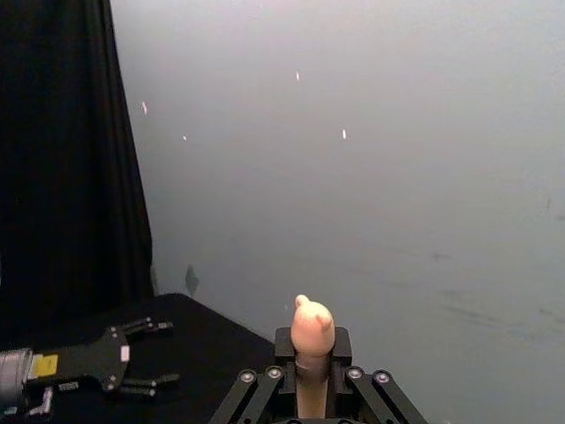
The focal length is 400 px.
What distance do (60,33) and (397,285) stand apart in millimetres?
948

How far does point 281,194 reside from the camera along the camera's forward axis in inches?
24.55

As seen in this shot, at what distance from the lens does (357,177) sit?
0.505 meters

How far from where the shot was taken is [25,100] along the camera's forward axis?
897mm

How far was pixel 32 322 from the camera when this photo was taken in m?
0.932

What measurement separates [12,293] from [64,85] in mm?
496

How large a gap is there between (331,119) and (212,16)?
1.057 feet

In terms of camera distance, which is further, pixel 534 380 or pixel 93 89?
pixel 93 89

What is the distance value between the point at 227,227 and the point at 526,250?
20.36 inches

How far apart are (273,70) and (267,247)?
0.284 meters

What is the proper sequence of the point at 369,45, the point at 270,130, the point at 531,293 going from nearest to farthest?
the point at 531,293 < the point at 369,45 < the point at 270,130

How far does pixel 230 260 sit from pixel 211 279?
10.0cm

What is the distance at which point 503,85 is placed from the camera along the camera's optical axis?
0.357m

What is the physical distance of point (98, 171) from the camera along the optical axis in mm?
1005

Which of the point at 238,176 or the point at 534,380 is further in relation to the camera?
the point at 238,176

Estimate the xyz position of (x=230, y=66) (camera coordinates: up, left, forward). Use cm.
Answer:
(24.4, 8.6, 66.5)

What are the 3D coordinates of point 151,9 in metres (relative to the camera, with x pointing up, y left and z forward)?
(0.427, 0.275, 0.835)

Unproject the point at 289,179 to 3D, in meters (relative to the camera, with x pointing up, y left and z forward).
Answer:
(0.049, -0.010, 0.605)

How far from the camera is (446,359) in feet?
1.483

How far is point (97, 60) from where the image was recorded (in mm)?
971

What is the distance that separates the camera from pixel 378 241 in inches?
19.59

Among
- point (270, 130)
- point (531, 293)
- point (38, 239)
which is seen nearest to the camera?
point (531, 293)

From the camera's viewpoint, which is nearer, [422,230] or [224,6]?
[422,230]
